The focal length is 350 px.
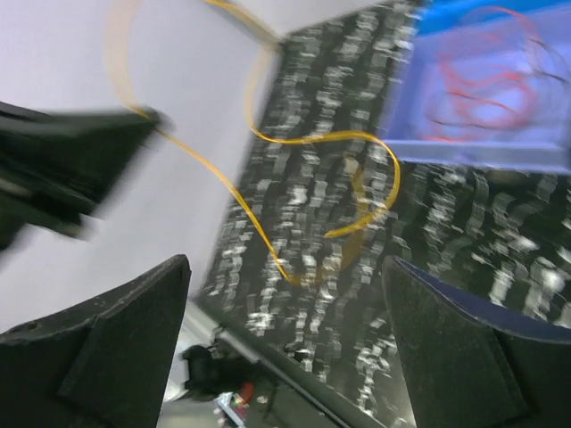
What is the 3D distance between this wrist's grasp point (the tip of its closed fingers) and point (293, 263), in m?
0.532

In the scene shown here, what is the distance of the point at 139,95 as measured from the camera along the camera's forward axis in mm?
761

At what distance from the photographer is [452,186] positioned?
0.492 metres

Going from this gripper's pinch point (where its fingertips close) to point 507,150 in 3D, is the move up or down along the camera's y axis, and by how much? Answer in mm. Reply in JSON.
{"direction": "up", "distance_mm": 96}

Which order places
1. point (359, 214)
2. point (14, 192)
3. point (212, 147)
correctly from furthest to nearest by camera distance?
point (212, 147)
point (359, 214)
point (14, 192)

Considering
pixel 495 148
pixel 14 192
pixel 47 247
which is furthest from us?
pixel 47 247

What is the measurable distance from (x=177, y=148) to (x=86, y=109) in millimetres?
206

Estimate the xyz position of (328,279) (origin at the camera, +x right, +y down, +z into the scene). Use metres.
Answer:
(0.069, 0.107, 0.605)

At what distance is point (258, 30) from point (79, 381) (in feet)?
3.200

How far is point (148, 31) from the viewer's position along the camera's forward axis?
746 millimetres

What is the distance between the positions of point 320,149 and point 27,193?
0.549 meters

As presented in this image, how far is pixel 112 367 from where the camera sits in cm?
8.4

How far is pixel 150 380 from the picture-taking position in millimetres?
107

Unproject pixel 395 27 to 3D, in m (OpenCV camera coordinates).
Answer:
(0.197, -0.353, 0.641)

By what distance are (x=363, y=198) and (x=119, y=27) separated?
60.7 centimetres

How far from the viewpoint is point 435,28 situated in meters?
0.479

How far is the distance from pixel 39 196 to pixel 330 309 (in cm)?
46.3

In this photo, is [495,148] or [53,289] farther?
[53,289]

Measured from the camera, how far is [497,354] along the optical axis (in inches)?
2.68

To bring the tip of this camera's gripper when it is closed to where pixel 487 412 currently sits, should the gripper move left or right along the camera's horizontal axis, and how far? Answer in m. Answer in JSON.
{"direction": "right", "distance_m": 0.044}

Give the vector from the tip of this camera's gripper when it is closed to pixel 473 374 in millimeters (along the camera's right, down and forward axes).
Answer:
(43, 15, -72)

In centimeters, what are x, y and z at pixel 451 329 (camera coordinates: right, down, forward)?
(4.1, 2.8, 8.6)

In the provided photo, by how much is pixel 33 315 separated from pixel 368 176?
73.0 cm

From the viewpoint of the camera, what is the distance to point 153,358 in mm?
109

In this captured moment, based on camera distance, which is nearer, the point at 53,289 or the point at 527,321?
the point at 527,321

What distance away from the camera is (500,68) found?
479mm

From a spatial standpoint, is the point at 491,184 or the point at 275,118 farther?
the point at 275,118
